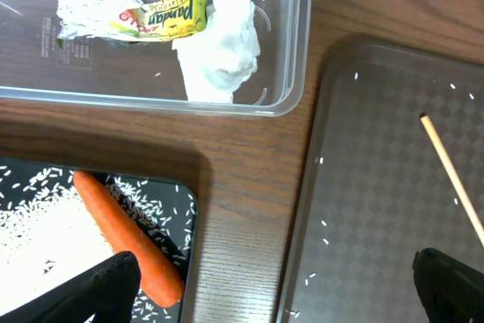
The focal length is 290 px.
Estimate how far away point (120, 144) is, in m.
0.27
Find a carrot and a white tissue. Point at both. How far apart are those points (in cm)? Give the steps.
Carrot: at (160, 283), depth ≈ 24.6 cm
White tissue: at (218, 52), depth ≈ 24.7 cm
Gap in the image plane ≈ 20.2 cm
Depth gap = 24.7 − 24.6 = 0.1 cm
Distance = √(gap in the image plane² + depth gap²) = √(20.2² + 0.1²) = 20.2 cm
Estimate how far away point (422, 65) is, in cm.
28.6
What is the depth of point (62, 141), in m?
0.26
